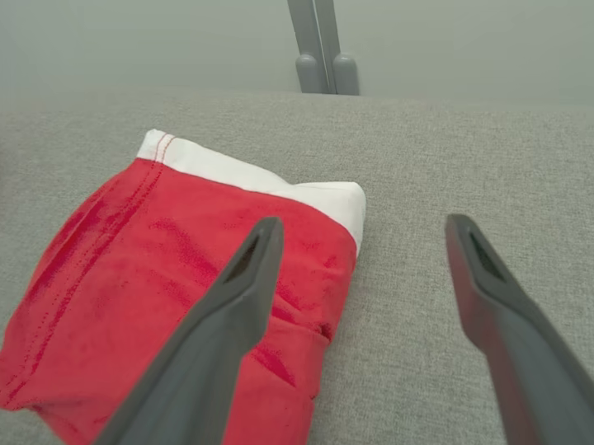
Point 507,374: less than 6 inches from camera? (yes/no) Yes.
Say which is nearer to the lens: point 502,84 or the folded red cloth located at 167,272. The folded red cloth located at 167,272.
